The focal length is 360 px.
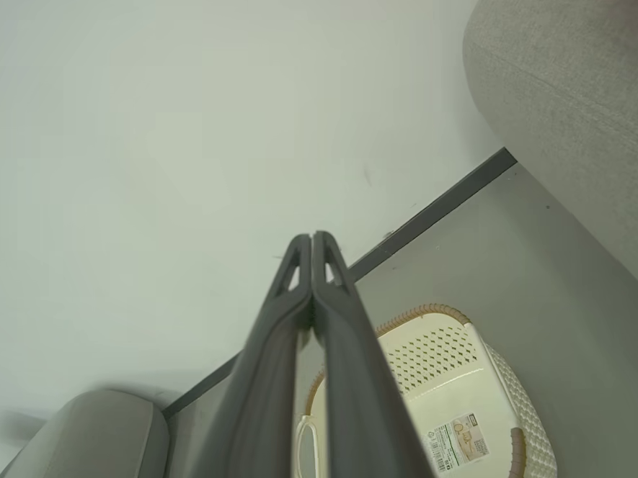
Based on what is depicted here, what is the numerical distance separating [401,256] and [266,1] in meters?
0.512

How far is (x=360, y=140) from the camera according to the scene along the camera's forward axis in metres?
0.590

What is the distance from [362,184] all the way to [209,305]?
0.490 metres

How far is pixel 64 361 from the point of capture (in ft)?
3.344

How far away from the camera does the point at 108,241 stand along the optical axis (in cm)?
71.4

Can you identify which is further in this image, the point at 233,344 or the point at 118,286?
the point at 233,344

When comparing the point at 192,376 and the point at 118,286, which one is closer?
the point at 118,286

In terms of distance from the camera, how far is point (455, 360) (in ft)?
1.682

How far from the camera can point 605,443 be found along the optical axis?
0.379m

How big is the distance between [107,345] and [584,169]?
3.681ft

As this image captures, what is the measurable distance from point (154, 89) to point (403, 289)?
1.803 feet

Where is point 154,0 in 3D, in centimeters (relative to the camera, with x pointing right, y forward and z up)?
(-21.1, 43.4, 31.0)

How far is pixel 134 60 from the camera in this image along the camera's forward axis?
482 millimetres

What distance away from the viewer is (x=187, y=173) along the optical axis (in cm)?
61.5

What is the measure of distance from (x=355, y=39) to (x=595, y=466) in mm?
571

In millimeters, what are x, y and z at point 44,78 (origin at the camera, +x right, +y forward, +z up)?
(-404, 484, 238)

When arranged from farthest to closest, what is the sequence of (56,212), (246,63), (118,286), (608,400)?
(118,286) > (56,212) > (246,63) > (608,400)

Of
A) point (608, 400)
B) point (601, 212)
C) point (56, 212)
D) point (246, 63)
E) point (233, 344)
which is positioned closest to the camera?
point (601, 212)

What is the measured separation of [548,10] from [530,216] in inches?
15.12

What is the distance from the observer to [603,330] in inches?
16.97

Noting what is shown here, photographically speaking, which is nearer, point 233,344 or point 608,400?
point 608,400

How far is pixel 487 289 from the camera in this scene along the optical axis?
22.31 inches

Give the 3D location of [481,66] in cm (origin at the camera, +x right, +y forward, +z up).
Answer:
(16.1, 35.7, 17.2)
